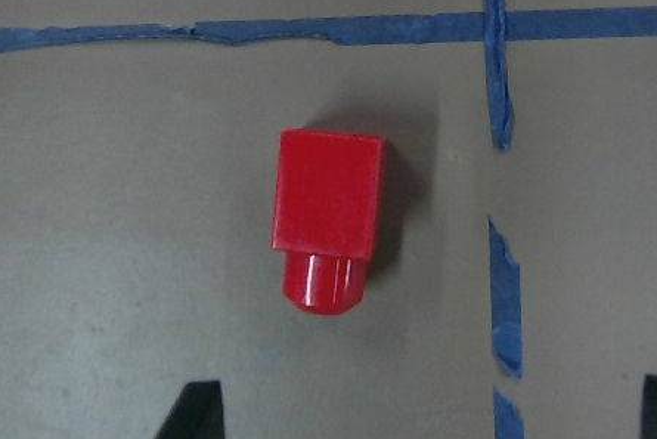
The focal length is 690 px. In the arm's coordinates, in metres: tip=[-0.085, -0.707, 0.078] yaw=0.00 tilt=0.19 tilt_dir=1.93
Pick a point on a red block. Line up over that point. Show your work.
Red block: pixel (331, 169)
Going straight down, the gripper lands at: (428, 326)
Error right in the image ≈ -0.028 m
Error up in the image ≈ 0.055 m
Image right, in the arm's axes = (cos(yaw), sin(yaw)) = (cos(0.00), sin(0.00)) = (1.000, 0.000)
Image up, in the arm's axes = (-sin(yaw), cos(yaw)) = (0.000, 1.000)
Move = error right × image right + error up × image up = -0.028 × (1.000, 0.000) + 0.055 × (0.000, 1.000) = (-0.028, 0.055) m
Goal = tip + move = (-0.085, -0.707) + (-0.028, 0.055) = (-0.113, -0.652) m
Distance to move = √((-0.028)² + 0.055²) = 0.062 m
Lined up to begin with (within 0.02 m)? 0.062 ≥ 0.02, so no
